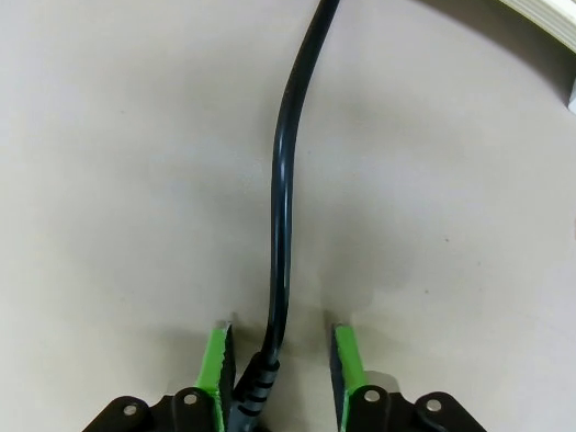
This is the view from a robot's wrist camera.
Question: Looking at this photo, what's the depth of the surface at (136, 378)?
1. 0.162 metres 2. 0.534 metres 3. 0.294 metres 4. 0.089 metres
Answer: 1. 0.162 metres

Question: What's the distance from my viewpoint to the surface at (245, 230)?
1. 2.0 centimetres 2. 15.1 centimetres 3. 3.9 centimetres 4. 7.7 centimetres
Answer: 2. 15.1 centimetres

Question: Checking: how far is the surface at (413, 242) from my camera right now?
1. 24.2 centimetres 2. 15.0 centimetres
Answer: 2. 15.0 centimetres

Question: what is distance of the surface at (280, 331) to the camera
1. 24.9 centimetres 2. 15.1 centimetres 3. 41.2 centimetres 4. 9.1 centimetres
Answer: 2. 15.1 centimetres

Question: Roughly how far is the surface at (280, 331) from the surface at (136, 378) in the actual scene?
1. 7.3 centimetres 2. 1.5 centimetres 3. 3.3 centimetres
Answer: 1. 7.3 centimetres

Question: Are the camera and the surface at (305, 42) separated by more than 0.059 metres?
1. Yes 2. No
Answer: 1. Yes

